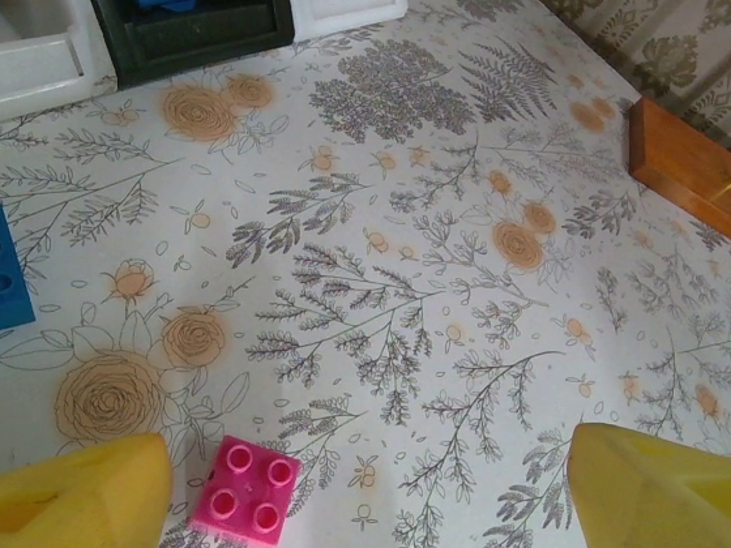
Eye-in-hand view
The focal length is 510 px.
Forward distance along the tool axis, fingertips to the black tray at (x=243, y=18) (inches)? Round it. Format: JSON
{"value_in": 10}

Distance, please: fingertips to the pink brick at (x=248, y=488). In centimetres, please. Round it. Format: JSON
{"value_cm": 11}

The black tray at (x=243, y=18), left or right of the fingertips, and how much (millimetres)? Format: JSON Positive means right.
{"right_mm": -70}

